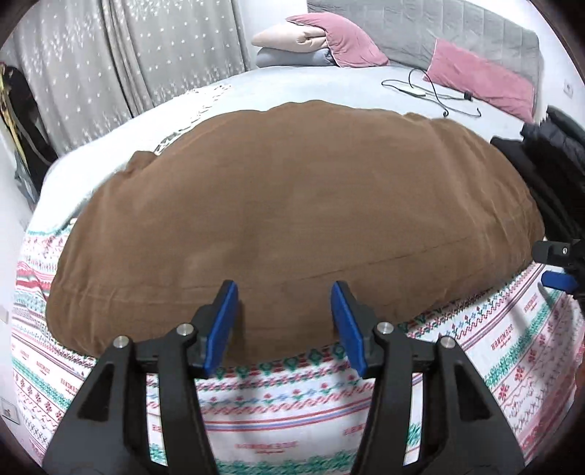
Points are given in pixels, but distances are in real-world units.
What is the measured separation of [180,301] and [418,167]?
0.227 metres

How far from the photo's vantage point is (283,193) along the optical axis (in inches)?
6.83

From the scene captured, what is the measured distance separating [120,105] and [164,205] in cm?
198.1

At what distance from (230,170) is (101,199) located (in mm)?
174

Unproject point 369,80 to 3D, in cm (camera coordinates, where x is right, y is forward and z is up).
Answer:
(33.3, 68.9, 58.0)

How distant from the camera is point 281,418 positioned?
0.097 metres

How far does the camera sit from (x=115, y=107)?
1.277 meters

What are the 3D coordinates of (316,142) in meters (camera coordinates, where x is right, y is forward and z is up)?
(0.033, 0.213, 0.088)

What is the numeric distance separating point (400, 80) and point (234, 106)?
697mm

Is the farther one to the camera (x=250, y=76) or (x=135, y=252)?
(x=250, y=76)

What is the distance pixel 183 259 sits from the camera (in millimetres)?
149

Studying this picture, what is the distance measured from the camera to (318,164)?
7.50 inches

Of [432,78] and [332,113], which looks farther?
[432,78]

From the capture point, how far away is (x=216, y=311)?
0.285 ft

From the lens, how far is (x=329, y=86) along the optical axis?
63.8 cm

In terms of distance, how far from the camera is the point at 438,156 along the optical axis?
19.1 centimetres

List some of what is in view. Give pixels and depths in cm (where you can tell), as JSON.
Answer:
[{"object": "black cable", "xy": [431, 91]}, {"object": "large brown garment", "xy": [292, 201], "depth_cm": 16.7}, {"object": "black padded jacket", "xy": [555, 154]}]

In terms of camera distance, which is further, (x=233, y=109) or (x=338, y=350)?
(x=233, y=109)
